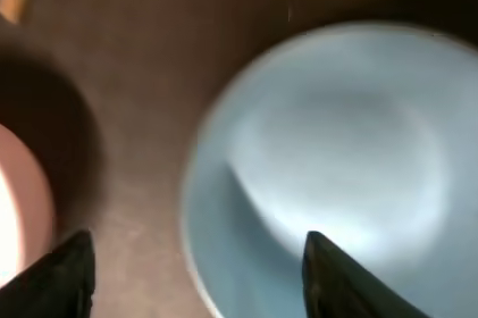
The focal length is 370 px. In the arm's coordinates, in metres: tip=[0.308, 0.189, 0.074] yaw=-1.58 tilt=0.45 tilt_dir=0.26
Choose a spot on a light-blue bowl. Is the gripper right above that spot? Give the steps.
Light-blue bowl: pixel (459, 244)
Where the gripper would land: (211, 216)
Gap right in the picture ≈ 0.098 m
Gap up in the picture ≈ -0.010 m
Picture right, in the arm's axes = (cos(yaw), sin(yaw)) = (cos(-1.58), sin(-1.58)) = (-0.009, -1.000)
Picture up, in the arm's axes = (-sin(yaw), cos(yaw)) = (1.000, -0.009)
Move = gap right × picture right + gap up × picture up = 0.098 × (-0.009, -1.000) + (-0.010) × (1.000, -0.009) = (-0.011, -0.098) m
Target = tip + move = (0.308, 0.189) + (-0.011, -0.098) = (0.297, 0.091) m
Distance to move = √((-0.011)² + (-0.098)²) = 0.099 m
Lined up (within 0.02 m)? 0.099 ≥ 0.02, so no
